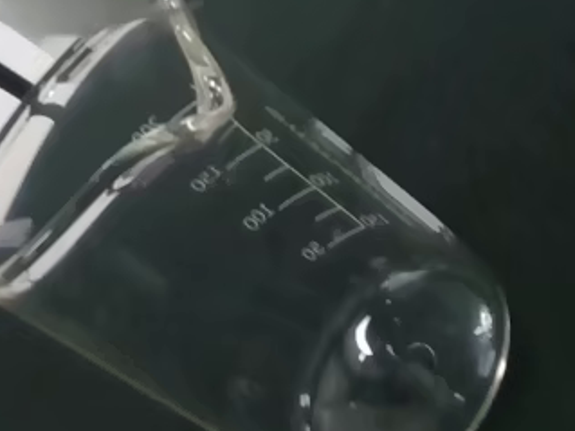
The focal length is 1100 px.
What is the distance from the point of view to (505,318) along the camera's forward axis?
0.775ft

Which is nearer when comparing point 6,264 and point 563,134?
point 6,264

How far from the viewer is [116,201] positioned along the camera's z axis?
0.181 meters

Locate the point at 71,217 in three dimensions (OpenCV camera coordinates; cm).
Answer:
(-3.5, 0.0, 17.9)

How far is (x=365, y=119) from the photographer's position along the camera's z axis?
0.327 metres

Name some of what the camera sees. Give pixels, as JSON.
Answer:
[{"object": "standing beaker", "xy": [228, 321]}]

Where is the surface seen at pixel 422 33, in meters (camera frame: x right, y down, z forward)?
(0.041, -0.055, 0.332)

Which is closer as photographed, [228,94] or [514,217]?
[228,94]

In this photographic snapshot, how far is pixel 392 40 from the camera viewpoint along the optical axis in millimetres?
343

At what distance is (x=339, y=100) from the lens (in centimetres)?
34.6

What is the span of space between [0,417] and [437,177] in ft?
0.626

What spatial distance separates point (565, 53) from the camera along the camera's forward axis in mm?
276

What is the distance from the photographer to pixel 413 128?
0.305 m

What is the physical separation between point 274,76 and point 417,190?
0.118 m

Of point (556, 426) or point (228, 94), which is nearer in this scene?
point (228, 94)

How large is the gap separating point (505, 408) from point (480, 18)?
0.131 meters

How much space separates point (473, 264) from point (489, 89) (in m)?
0.063

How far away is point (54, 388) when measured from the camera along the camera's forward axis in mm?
371
